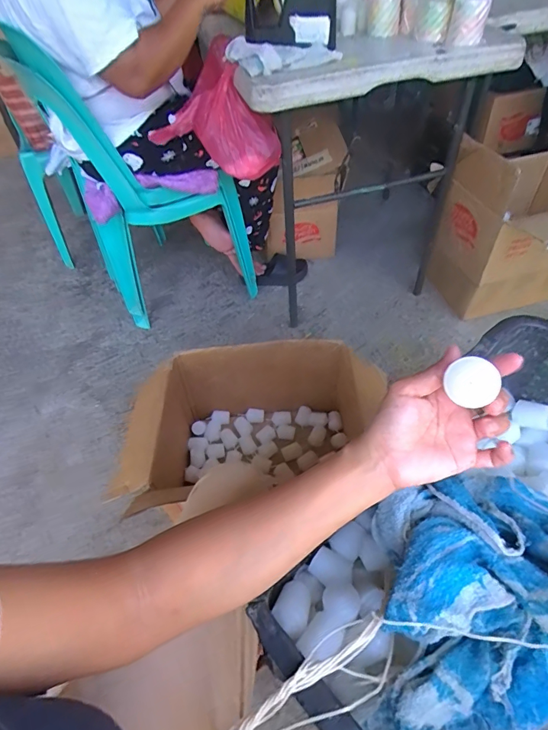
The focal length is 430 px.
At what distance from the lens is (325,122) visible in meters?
1.445

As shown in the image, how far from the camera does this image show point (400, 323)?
1.412 metres

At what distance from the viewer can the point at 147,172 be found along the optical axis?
3.550 feet

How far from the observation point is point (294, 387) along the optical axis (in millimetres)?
1106

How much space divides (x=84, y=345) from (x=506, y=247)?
53.44 inches

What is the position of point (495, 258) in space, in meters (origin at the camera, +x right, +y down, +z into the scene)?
(0.599, -0.287, 1.154)

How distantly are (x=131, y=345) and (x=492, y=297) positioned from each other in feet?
3.845

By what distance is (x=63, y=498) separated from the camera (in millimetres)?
1135

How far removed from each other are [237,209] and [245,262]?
0.210m

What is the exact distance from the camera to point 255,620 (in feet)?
1.161

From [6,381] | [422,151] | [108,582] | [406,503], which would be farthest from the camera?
[422,151]

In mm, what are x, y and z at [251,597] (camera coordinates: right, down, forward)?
(-19, 189, 348)

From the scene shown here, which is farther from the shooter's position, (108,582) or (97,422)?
(97,422)

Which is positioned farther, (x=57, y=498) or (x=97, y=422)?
(x=97, y=422)

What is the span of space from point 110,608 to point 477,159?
3.908ft

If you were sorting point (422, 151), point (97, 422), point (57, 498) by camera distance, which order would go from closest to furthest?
point (57, 498), point (97, 422), point (422, 151)

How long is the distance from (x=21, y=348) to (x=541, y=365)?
160.8cm

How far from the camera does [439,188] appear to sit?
1.218m

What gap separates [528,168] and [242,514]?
1.408 m

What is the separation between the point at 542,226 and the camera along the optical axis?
106.0 centimetres

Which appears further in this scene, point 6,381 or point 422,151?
point 422,151

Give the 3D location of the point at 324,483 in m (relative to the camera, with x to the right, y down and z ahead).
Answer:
(0.043, 0.102, 0.367)

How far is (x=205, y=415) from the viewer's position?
1.153 metres
